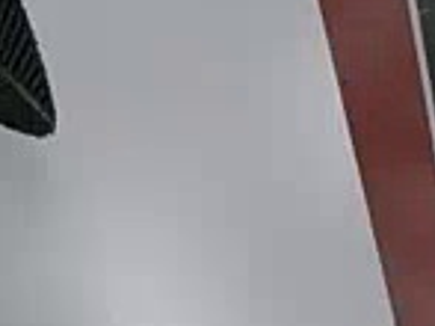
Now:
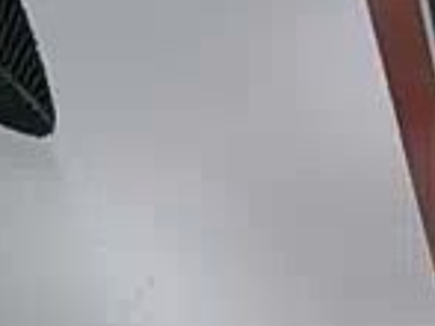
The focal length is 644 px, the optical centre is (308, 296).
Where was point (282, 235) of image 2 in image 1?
[243, 312]
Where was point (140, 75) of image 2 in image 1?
[113, 178]
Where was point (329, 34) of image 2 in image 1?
[300, 121]
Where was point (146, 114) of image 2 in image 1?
[116, 212]
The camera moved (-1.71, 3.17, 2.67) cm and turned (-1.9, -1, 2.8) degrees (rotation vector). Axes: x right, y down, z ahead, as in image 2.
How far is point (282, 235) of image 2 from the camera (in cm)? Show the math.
Match in image 1: (243, 312)
Lens distortion: small
Without the rotation = (243, 312) rotated by (1.9, 1, -2.8) degrees = (255, 294)
Disparity in y = 294 - 235 = 59 px
Pixels from centre = 294 - 296 = -2 px
Depth = (focal length · move down - pixels from centre · move ahead) / disparity = (644 · 3.17 - (-2) · 2.67) / 59 = (2041.48 - (-5.34)) / 59 = 2046.82 / 59 = 34.7 cm
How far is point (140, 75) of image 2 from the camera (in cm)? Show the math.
Match in image 1: (113, 178)
Lens distortion: small
Without the rotation = (113, 178) rotated by (1.9, 1, -2.8) degrees = (118, 166)
Disparity in y = 166 - 75 = 91 px
Pixels from centre = 166 - 296 = -130 px
Depth = (focal length · move down - pixels from centre · move ahead) / disparity = (644 · 3.17 - (-130) · 2.67) / 91 = (2041.48 - (-347.1)) / 91 = 2388.58 / 91 = 26.2 cm
